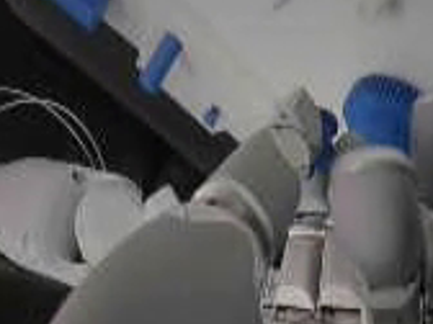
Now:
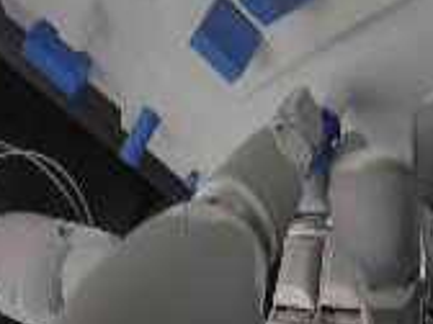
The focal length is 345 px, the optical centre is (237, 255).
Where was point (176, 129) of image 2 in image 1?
[197, 57]
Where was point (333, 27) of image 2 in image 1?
out of view
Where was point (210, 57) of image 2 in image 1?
out of view
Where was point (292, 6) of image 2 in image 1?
out of view
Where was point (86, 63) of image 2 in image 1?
out of view
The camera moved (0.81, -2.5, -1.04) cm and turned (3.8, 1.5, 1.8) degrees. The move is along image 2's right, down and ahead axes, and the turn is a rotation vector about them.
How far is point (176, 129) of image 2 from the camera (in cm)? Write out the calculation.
Same point in image 1: (197, 57)
Lens distortion: too large to triangulate
Depth ≈ 26.3 cm
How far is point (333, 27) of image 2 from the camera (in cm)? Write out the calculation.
Same point in image 1: out of view, so can't triangulate
Depth ≈ 9.8 cm
